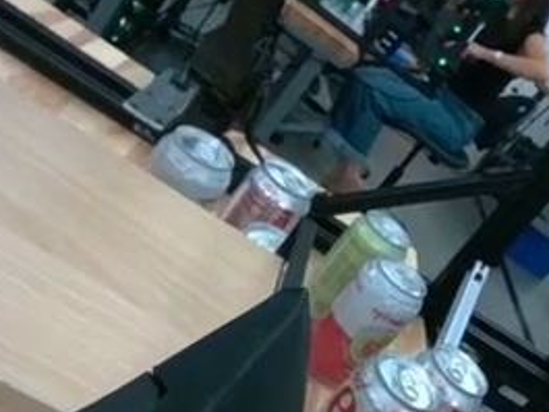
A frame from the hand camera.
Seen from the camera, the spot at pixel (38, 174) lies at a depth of 35 centimeters.
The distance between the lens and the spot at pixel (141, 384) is 8 centimeters.
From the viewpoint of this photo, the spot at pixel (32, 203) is 33 centimeters away.
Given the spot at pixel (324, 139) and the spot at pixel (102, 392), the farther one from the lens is the spot at pixel (324, 139).
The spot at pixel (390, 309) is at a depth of 55 centimeters.
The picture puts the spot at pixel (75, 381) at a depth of 27 centimeters.
